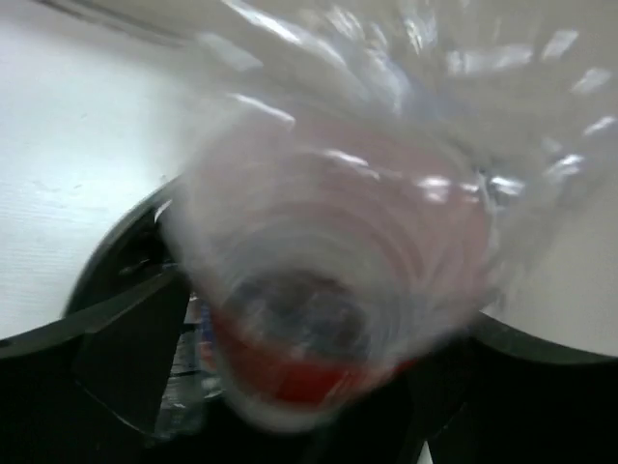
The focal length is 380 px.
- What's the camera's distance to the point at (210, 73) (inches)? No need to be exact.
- 19 inches
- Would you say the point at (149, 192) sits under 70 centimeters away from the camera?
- yes
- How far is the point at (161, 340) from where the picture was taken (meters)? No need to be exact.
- 0.12 meters
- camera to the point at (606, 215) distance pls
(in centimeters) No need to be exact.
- 63 centimeters
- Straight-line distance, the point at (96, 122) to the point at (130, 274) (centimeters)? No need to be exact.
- 31 centimeters
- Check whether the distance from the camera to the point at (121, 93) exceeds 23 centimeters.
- yes
